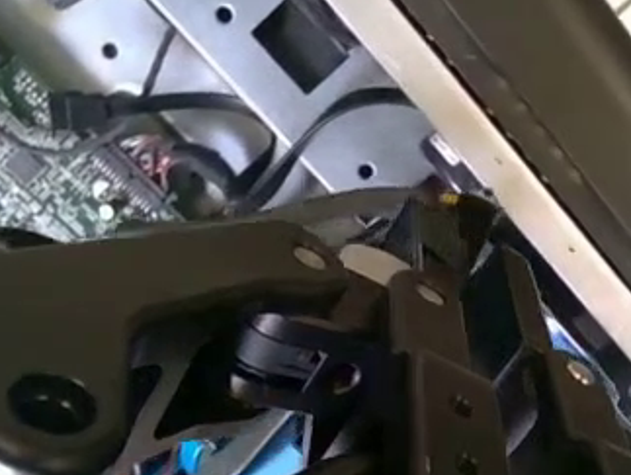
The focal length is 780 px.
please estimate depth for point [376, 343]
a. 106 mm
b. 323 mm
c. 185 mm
a. 106 mm

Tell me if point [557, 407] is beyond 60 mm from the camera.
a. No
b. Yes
b. Yes

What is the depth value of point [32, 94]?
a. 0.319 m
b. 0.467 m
a. 0.319 m

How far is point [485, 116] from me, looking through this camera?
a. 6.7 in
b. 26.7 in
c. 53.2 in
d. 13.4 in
a. 6.7 in

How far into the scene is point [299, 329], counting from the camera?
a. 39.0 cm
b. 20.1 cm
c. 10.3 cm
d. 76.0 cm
c. 10.3 cm

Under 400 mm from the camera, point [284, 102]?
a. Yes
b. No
a. Yes

